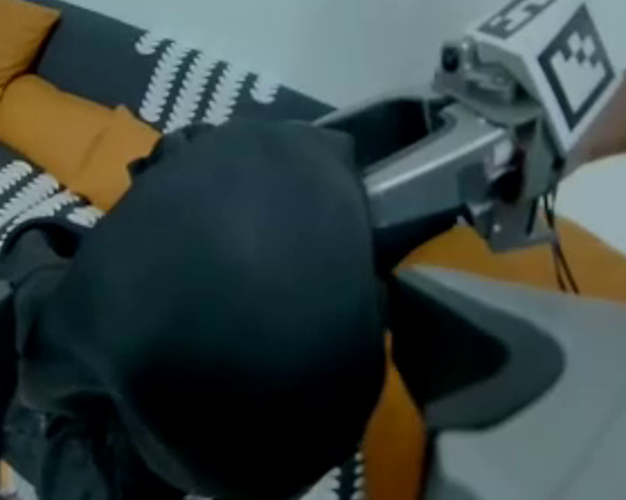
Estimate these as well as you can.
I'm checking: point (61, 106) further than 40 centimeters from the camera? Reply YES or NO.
YES.
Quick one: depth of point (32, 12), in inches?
~19.4 inches.
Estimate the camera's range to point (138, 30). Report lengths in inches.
~24.2 inches.
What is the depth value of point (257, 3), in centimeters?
~60.3 centimeters.
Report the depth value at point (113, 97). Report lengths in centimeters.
~62.1 centimeters.
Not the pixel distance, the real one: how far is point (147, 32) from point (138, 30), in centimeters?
~2.6 centimeters.
